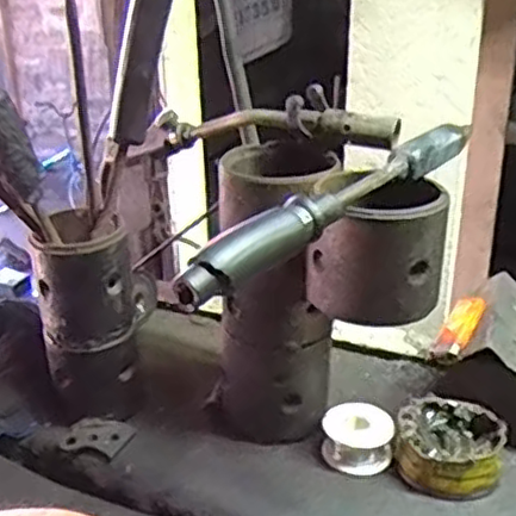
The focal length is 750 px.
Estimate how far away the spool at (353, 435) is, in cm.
59.3
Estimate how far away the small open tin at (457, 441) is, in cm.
57.1
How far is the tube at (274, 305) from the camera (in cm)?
61.0
